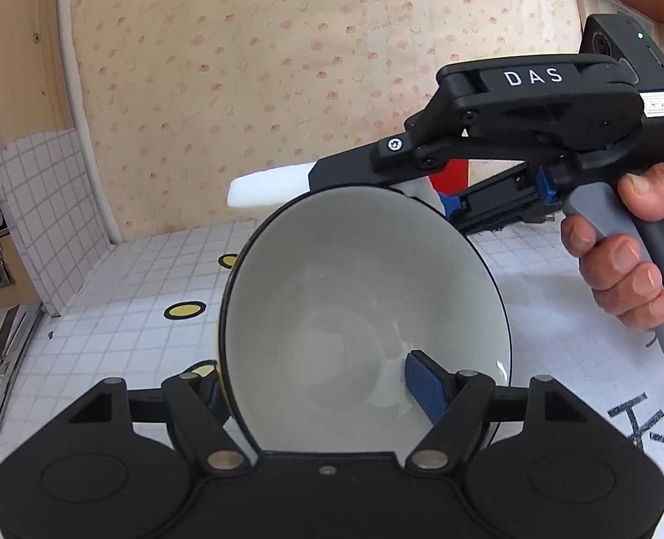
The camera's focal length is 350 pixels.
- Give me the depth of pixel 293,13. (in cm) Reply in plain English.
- From the viewpoint of this photo, pixel 293,13 is 25.3 centimetres away.
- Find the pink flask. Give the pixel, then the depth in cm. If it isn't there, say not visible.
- not visible
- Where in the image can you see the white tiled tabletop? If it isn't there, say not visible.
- 120,308
